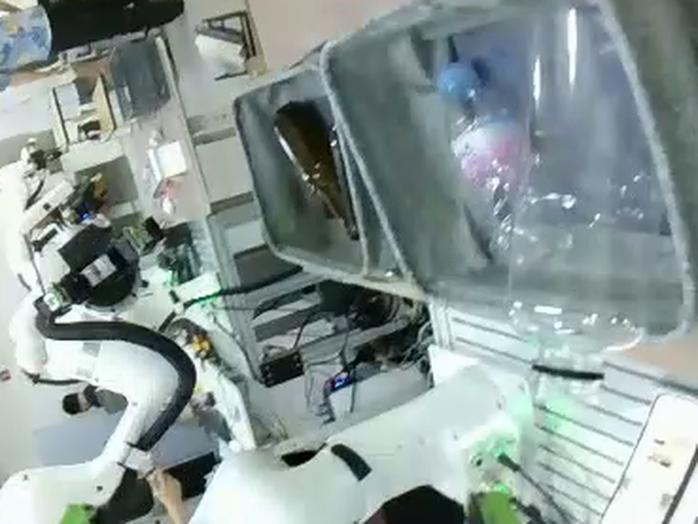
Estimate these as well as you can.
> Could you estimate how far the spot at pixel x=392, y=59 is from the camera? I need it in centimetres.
Roughly 54.7 cm from the viewpoint.
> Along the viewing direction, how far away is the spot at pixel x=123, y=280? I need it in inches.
Approximately 27.4 in.
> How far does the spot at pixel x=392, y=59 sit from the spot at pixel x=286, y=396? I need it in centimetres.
Approximately 188.9 cm.
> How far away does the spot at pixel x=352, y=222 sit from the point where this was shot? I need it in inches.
Looks like 31.5 in.
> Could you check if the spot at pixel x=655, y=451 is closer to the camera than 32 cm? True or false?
false
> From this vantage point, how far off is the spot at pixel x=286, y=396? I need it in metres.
Maybe 2.311 m.
